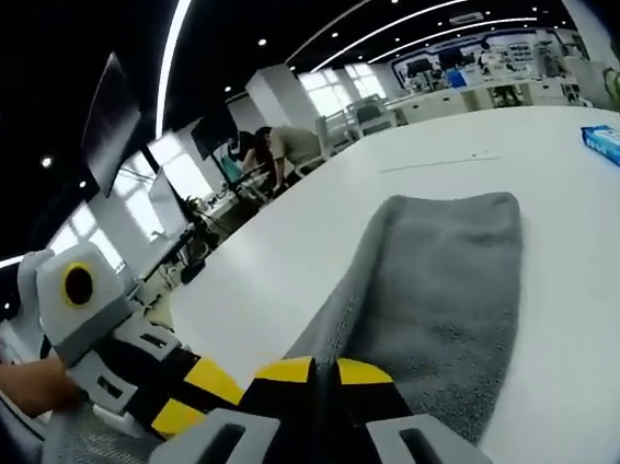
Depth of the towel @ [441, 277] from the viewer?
17.0cm
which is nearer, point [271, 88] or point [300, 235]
point [300, 235]
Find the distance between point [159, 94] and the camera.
219.6cm
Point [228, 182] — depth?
181.0cm
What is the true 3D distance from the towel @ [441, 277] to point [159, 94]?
349.8cm
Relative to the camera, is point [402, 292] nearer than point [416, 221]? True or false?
true
